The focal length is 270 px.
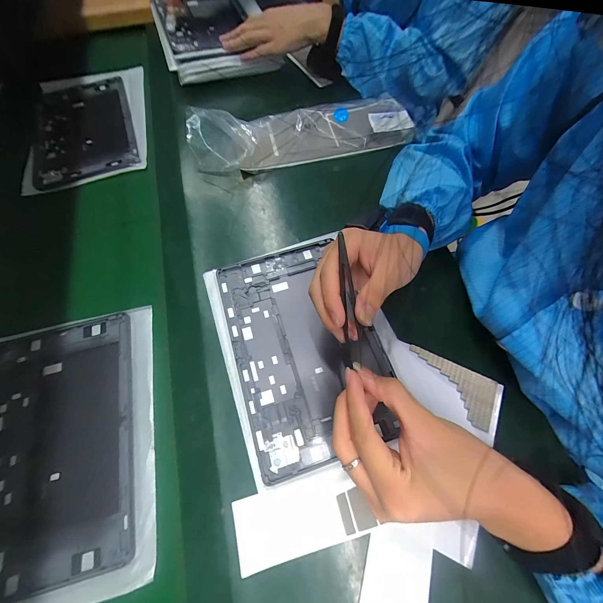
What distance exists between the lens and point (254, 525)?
24.7 centimetres

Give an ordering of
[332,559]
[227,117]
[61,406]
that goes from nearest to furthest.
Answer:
[332,559] → [61,406] → [227,117]

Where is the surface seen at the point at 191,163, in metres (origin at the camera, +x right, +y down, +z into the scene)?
(-0.174, -0.219, 0.427)

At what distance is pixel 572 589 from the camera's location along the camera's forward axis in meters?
0.19

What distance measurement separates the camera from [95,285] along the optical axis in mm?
369

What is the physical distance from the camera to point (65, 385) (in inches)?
12.09

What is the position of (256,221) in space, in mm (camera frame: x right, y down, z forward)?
(-65, -117, 391)

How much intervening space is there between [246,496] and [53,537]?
0.592 feet

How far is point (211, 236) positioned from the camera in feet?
1.25

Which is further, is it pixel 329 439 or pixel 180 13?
pixel 180 13

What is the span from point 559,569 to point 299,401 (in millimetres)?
221

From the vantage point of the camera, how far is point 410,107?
0.47 metres

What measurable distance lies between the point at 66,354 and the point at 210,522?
25.1 centimetres

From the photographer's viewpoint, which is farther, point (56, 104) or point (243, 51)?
point (56, 104)

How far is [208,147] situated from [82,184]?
0.680ft

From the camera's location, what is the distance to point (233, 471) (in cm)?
26.4

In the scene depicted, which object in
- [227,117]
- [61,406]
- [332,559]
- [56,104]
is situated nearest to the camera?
[332,559]

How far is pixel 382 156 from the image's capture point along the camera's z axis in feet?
1.37

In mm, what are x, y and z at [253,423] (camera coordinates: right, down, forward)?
(-51, 128, 283)

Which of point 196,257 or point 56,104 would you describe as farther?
point 56,104

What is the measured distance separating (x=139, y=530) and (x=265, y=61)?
62.7 cm

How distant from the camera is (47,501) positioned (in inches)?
10.25

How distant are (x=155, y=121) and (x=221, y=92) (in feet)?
0.41
